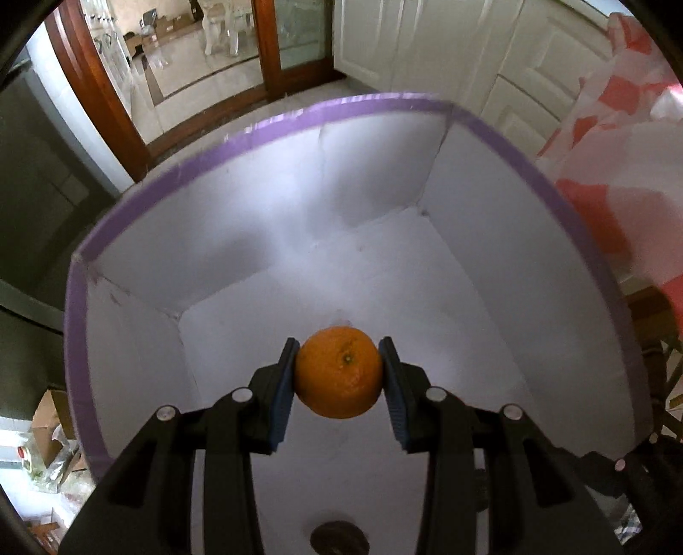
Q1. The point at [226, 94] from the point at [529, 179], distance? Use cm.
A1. The distance is about 152.7 centimetres.

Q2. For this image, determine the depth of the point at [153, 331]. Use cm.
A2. Its depth is about 14.7 centimetres.

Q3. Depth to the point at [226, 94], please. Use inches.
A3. The depth is 41.6 inches.

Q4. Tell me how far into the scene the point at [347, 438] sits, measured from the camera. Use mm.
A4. Its depth is about 162 millimetres.

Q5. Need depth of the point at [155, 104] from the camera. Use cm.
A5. Its depth is about 109.3 centimetres.

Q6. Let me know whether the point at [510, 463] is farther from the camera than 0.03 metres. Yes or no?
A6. Yes.

